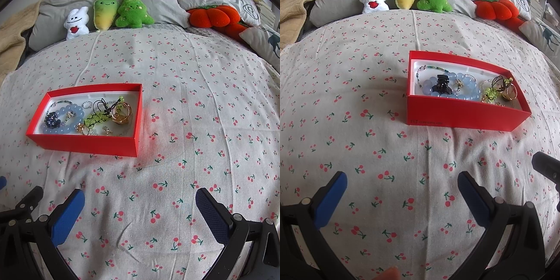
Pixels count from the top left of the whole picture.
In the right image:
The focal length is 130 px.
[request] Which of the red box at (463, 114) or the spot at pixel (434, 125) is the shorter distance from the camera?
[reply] the red box at (463, 114)
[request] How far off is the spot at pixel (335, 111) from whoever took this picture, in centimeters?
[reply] 16.2 centimeters
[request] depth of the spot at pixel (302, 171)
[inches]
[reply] 5.0 inches
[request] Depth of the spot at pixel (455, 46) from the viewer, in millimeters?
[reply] 251 millimeters
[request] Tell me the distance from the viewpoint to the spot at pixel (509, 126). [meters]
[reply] 0.170 meters
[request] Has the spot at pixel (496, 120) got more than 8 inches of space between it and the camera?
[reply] no
